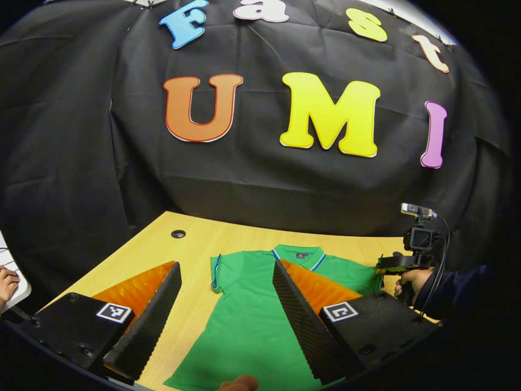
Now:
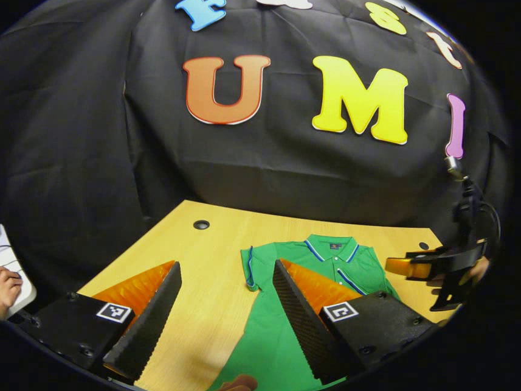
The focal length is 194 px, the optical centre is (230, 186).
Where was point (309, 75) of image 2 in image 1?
[279, 93]
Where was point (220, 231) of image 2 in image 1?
[195, 240]
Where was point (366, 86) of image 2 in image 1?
[335, 101]
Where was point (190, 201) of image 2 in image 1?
[170, 212]
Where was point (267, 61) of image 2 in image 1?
[239, 80]
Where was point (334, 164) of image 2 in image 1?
[301, 178]
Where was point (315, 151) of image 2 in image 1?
[284, 166]
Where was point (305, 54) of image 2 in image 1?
[276, 71]
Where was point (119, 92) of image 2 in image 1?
[106, 109]
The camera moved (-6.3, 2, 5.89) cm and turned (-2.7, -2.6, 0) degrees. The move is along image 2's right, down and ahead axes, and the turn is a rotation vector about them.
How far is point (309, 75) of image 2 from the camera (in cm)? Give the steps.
Same point in image 1: (279, 93)
Lens distortion: too large to triangulate
Estimated depth ~ 49.8 cm
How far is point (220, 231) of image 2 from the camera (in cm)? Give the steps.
Same point in image 1: (195, 240)
Lens distortion: too large to triangulate
Estimated depth ~ 58.5 cm
